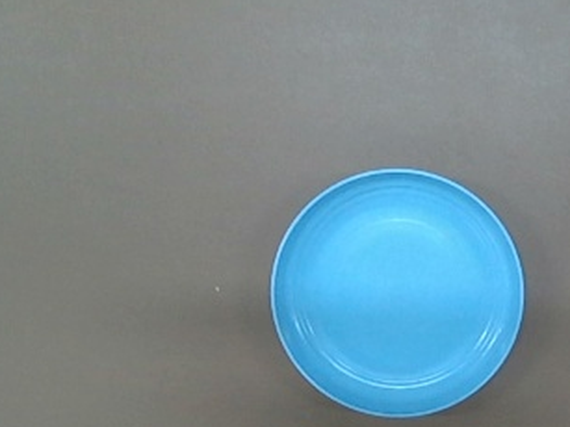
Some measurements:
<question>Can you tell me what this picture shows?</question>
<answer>An empty, round blue plate sits on a plain grey surface, seen from above.</answer>
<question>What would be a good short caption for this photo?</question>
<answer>Blue plate on a grey surface</answer>
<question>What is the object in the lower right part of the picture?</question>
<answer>It is a round blue plate.</answer>
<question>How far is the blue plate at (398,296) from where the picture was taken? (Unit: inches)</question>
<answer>around 22.4 inches</answer>
